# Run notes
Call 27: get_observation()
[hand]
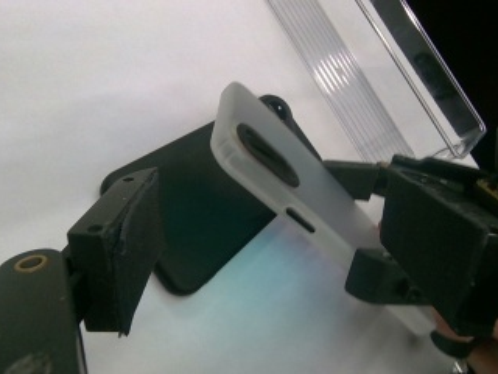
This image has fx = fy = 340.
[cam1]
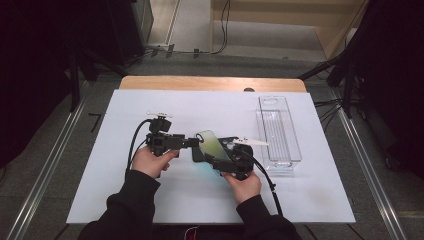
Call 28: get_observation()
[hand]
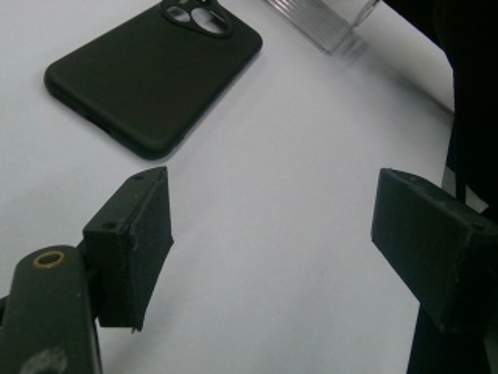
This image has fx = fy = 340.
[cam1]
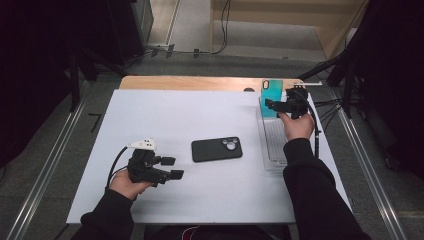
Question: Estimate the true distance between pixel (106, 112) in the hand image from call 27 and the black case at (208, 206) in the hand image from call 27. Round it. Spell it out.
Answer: Eight centimetres.

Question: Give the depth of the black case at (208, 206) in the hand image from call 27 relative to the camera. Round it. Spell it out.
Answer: Twenty centimetres.

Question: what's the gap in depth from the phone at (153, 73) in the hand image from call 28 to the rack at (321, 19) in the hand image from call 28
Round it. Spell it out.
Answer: Sixteen centimetres.

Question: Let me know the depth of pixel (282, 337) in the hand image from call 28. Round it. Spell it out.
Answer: Seventeen centimetres.

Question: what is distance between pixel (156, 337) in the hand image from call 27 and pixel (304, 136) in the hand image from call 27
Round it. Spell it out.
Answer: Eighteen centimetres.

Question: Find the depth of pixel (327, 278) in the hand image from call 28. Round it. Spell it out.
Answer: Twenty centimetres.

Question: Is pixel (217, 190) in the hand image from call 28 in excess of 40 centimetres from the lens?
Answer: No.

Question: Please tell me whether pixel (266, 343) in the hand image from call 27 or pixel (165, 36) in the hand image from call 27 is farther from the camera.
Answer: Pixel (165, 36) in the hand image from call 27.

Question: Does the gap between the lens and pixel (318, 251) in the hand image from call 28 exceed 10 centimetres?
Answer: Yes.

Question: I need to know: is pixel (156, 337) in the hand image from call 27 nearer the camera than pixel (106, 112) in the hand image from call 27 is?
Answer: Yes.

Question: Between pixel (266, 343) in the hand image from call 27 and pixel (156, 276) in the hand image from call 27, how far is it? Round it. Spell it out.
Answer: Eight centimetres.

